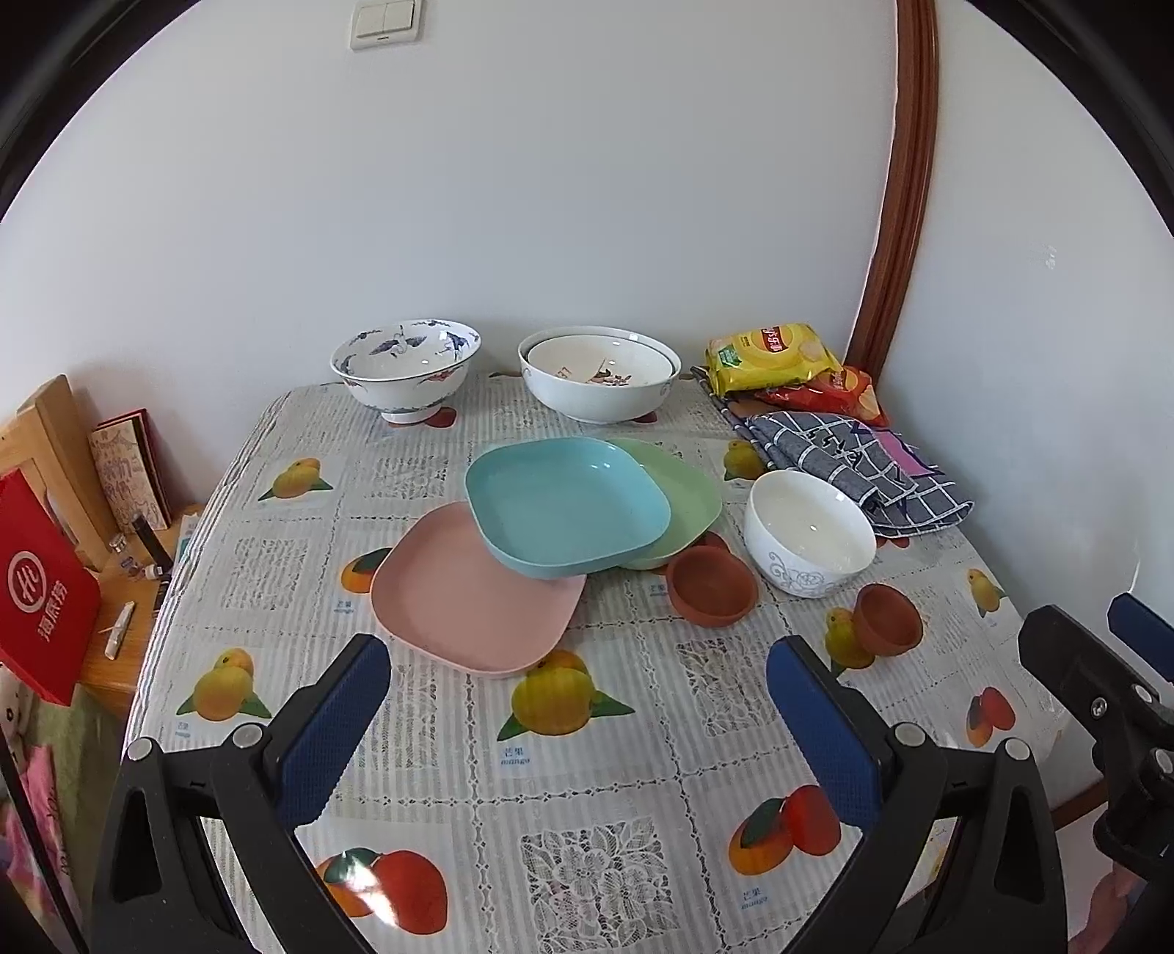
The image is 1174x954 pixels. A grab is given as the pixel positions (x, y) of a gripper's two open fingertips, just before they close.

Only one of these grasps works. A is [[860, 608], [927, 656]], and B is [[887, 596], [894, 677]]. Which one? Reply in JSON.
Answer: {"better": "B", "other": "finger_hits_object"}

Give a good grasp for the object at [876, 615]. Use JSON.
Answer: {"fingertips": [[837, 633], [917, 651]]}

